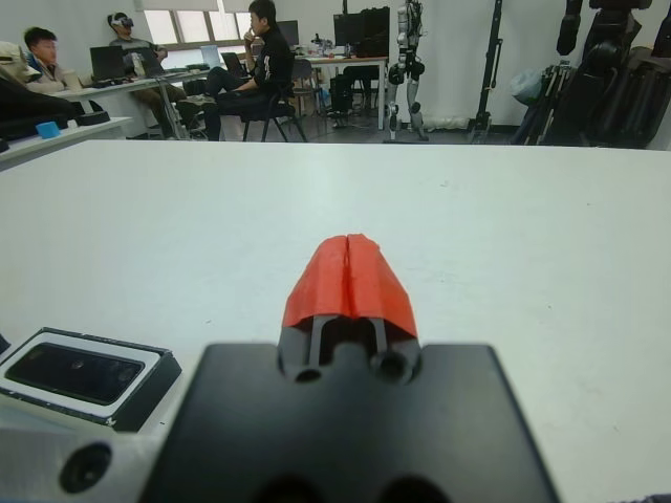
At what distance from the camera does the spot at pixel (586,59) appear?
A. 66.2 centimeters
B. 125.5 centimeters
B
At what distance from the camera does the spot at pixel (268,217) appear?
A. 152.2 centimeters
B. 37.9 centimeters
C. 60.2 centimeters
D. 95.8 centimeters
B
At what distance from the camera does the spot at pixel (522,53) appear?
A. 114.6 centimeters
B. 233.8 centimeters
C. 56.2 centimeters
B
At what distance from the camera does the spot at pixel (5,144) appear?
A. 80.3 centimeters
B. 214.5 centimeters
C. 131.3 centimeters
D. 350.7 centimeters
A
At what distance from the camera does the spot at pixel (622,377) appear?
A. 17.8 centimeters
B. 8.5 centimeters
A
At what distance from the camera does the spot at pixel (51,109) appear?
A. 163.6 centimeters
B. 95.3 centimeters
B
